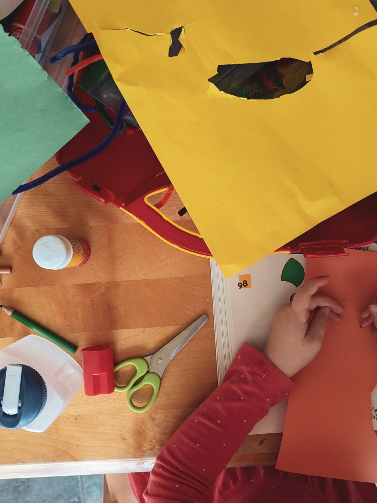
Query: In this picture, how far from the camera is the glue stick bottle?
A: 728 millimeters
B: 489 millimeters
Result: B
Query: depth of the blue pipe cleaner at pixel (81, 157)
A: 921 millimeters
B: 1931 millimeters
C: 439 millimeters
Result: C
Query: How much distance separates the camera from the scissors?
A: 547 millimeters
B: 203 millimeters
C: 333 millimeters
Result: A
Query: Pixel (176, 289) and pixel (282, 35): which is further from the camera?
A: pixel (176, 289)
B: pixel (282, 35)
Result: A
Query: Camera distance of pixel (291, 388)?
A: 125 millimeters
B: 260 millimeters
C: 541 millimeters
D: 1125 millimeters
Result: C
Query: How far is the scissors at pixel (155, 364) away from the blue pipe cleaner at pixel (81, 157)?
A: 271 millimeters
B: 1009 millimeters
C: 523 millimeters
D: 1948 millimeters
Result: A
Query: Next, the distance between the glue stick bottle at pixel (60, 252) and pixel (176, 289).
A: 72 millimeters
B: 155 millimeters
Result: B
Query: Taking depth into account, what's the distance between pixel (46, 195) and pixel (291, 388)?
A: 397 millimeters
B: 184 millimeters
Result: A
